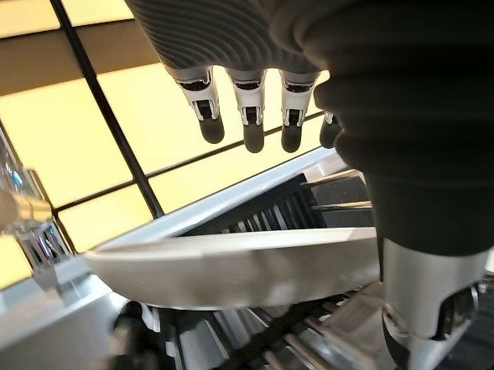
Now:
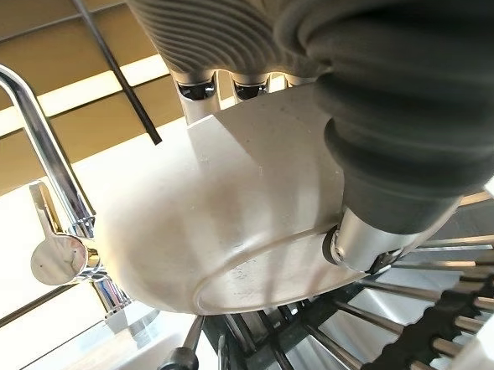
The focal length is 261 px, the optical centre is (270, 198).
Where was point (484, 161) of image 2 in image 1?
on the gripper
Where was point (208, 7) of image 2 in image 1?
on the gripper
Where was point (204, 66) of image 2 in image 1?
on the gripper
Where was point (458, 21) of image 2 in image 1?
on the gripper
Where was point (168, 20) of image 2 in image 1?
on the gripper
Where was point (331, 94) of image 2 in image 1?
on the gripper
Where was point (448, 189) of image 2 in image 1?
on the gripper
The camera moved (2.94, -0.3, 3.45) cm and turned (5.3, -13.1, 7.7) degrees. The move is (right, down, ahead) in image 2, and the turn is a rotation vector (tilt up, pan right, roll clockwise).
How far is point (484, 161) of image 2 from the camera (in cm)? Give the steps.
In image 1: it moves with the camera, so can't triangulate
Depth by eye ~ 5.9 cm
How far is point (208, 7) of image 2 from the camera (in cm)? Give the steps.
In image 1: it moves with the camera, so can't triangulate
Depth by eye ~ 7.0 cm
